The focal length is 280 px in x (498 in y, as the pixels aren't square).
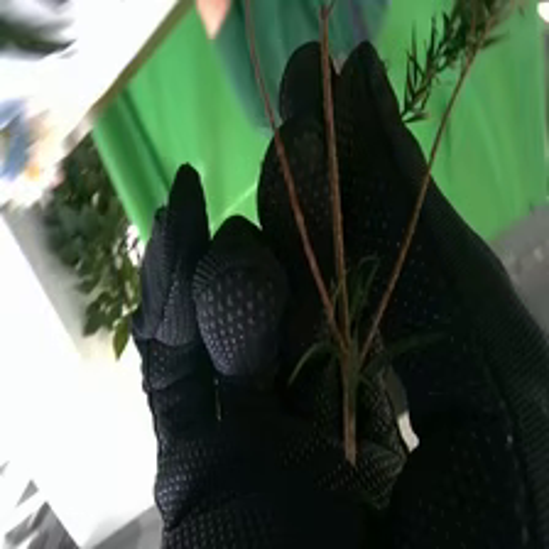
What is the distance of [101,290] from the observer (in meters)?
2.65

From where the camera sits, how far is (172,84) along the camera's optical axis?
4.117ft

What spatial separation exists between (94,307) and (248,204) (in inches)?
79.33

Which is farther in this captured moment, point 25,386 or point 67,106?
point 25,386

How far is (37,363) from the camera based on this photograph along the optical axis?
7.787 feet

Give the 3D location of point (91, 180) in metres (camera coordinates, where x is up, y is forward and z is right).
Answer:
(0.467, 2.460, -1.658)

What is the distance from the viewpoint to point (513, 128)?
1.13m

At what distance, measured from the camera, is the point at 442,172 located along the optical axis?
4.003 ft

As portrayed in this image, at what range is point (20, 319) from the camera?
2279 millimetres

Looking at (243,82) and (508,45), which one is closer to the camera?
(243,82)

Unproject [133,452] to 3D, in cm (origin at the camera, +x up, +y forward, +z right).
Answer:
(-98.8, 269.1, -140.4)

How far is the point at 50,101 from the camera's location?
261 mm

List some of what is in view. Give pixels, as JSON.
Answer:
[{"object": "branching stem", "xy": [349, 410]}]

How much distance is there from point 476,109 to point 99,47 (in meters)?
1.34

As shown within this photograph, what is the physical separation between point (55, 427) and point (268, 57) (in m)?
2.91

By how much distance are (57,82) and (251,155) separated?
1.09m

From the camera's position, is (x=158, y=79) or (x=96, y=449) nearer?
(x=158, y=79)

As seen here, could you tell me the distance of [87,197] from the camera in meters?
2.42
